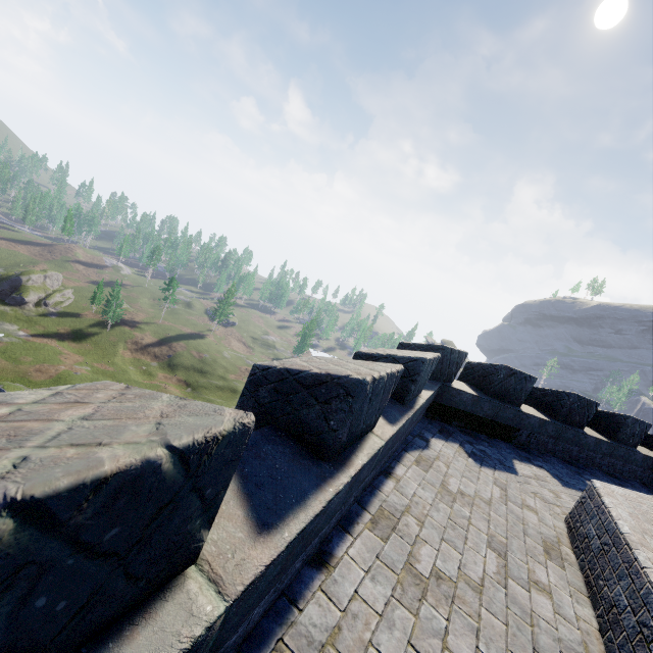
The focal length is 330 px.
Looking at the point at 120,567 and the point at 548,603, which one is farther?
the point at 548,603

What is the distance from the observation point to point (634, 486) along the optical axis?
11.1 metres

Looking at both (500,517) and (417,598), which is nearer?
(417,598)

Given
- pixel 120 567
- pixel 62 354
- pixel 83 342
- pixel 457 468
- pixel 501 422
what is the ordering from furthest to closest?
pixel 83 342
pixel 62 354
pixel 501 422
pixel 457 468
pixel 120 567

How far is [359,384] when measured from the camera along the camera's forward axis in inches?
116

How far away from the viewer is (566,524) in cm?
628

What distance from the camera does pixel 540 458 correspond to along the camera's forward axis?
9617 mm

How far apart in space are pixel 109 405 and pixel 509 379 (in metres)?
10.2

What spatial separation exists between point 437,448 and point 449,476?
987 millimetres

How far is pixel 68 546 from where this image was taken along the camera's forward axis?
1.00 metres

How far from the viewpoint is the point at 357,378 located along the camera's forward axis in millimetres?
2992

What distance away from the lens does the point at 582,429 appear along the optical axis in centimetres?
1083

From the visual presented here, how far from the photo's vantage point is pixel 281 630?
2596mm

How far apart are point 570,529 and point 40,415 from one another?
813 centimetres

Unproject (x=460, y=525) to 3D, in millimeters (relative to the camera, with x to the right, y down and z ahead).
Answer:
(2019, 3002, 4914)

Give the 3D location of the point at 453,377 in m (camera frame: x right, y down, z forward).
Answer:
(3.49, 1.39, 8.96)

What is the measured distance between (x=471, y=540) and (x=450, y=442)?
10.8 ft

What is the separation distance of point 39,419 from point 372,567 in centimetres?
354

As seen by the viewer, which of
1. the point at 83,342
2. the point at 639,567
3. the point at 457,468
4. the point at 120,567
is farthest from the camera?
the point at 83,342

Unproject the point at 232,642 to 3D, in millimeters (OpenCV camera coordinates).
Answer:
(-602, 2016, 2084)

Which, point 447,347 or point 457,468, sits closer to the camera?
point 457,468

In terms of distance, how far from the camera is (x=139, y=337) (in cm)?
6819

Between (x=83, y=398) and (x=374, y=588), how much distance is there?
328cm
